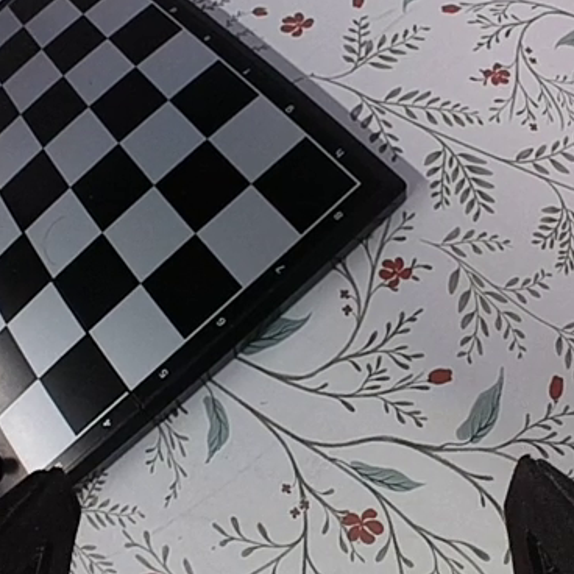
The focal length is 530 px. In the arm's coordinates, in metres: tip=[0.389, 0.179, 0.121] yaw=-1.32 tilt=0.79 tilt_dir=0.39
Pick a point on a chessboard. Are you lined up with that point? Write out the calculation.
Chessboard: at (108, 187)
Where the gripper would land if lowered vertically: (329, 455)
Offset right in the image ≈ -0.095 m
Offset up in the image ≈ 0.117 m
Image right, in the arm's axes = (cos(yaw), sin(yaw)) = (cos(-1.32), sin(-1.32)) = (0.248, -0.969)
Image up, in the arm's axes = (-sin(yaw), cos(yaw)) = (0.969, 0.248)
Move = offset right × image right + offset up × image up = -0.095 × (0.248, -0.969) + 0.117 × (0.969, 0.248) = (0.090, 0.121) m
New position = tip + move = (0.389, 0.179) + (0.090, 0.121) = (0.479, 0.300) m
Length of the move = √(0.090² + 0.121²) = 0.151 m
Lined up (within 0.02 m)? 0.151 ≥ 0.02, so no
